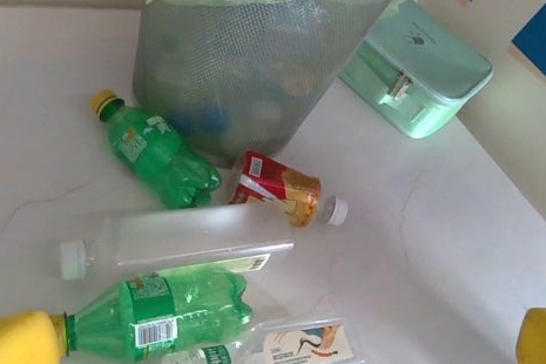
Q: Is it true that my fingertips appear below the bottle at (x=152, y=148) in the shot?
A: yes
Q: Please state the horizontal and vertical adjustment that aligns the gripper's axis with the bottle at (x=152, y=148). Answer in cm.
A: left 12.7, down 11.0
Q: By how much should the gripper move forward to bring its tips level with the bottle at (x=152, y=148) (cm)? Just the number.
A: 34.0
